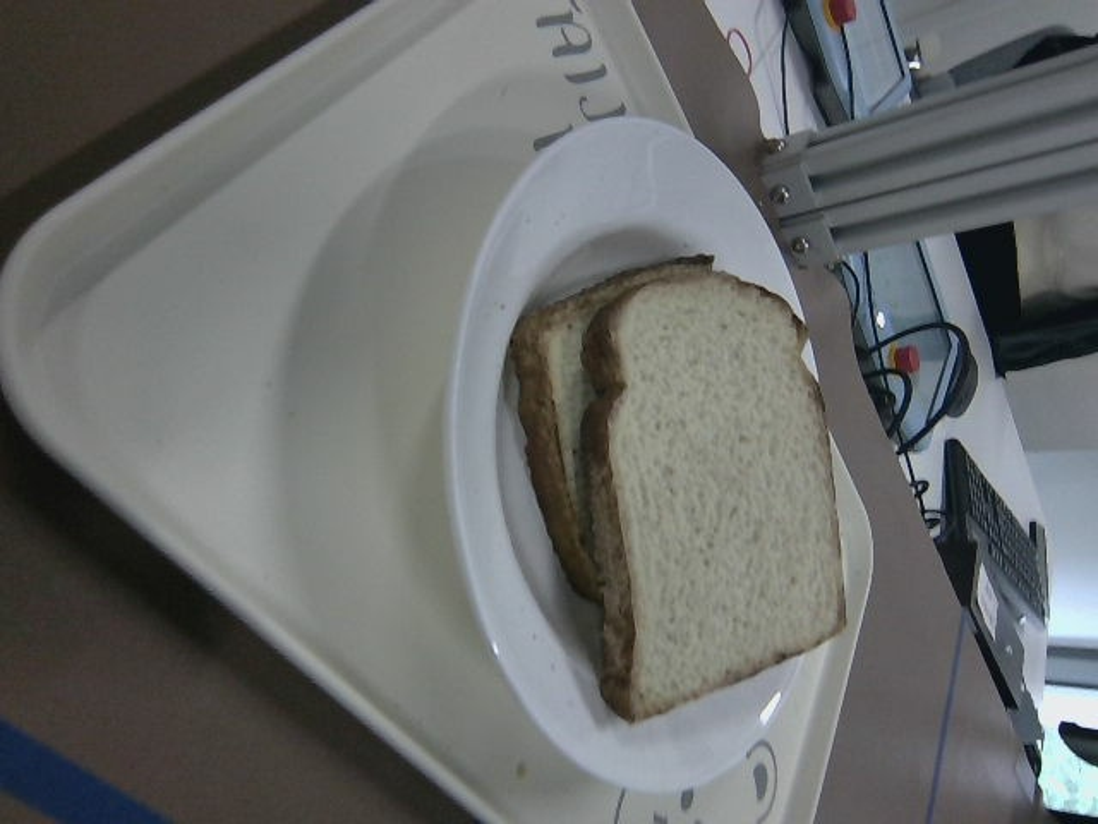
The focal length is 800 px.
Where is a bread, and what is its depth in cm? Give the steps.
Position in the image: (707, 445)
Edges: (696, 275), (725, 683)
Size in pixels = sqrt((725 - 696)^2 + (683 - 275)^2) = 409 px
Actual size ≈ 13.2 cm
Distance from the camera = focal length * actual size / size in pixels = 800 * 13.2 / 409 = 25.8 cm
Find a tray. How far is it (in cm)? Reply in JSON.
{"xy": [230, 318], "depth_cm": 17.5}
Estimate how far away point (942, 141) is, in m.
0.366
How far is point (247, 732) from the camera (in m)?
0.173
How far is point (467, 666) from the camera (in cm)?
21.8
